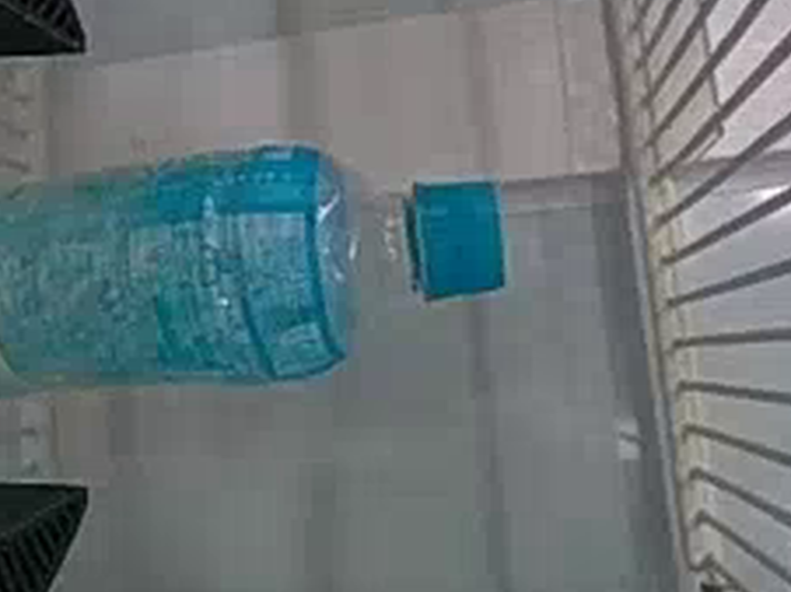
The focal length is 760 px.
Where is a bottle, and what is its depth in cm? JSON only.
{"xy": [180, 271], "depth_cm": 18.5}
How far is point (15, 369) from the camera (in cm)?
20.3
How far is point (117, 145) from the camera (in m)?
0.37
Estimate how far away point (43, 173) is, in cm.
36.4
